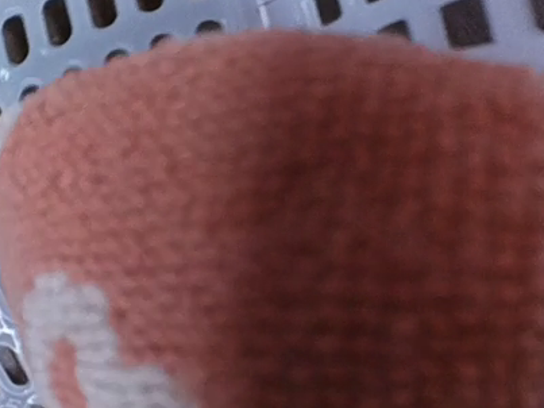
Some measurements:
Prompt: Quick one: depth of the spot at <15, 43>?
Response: 8.3 centimetres.

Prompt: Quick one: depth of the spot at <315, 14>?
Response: 7.7 centimetres.

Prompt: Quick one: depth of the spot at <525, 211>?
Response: 3.8 centimetres.

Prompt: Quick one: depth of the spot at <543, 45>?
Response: 4.2 centimetres.

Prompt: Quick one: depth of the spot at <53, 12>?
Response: 8.3 centimetres.

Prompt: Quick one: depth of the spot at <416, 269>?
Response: 3.9 centimetres.

